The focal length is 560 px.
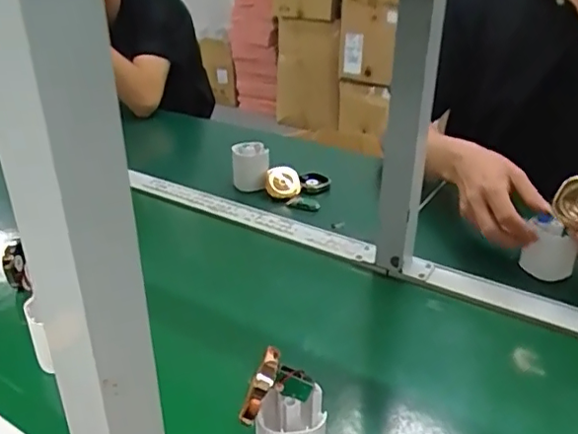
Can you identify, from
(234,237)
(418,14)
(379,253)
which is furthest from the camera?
(234,237)

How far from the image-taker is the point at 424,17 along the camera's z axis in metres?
0.557

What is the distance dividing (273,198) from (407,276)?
28.0 centimetres

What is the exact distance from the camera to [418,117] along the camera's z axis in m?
0.611

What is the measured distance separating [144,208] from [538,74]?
0.623 meters

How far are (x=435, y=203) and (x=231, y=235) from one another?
1.121 ft

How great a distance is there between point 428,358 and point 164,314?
12.16 inches

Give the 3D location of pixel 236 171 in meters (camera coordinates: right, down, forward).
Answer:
(-0.086, -0.075, 0.904)

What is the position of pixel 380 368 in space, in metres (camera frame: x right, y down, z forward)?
(0.096, 0.159, 0.583)

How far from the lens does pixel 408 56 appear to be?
576mm

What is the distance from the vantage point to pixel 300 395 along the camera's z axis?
0.435 m

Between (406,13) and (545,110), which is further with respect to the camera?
(545,110)

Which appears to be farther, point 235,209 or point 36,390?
point 235,209

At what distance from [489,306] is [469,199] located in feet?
0.455

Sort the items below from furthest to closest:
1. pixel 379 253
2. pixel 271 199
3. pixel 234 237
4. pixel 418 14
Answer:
pixel 271 199 → pixel 234 237 → pixel 379 253 → pixel 418 14

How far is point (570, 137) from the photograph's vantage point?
2.812ft

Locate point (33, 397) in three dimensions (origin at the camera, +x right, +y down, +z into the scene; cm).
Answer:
(-26.4, 18.7, 57.4)

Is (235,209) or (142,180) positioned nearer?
(235,209)

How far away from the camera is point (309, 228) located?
807mm

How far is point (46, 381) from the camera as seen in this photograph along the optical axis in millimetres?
568

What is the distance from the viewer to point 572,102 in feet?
2.755

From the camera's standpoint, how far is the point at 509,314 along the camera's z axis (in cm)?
63.6

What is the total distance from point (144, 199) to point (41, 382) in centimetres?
37.2
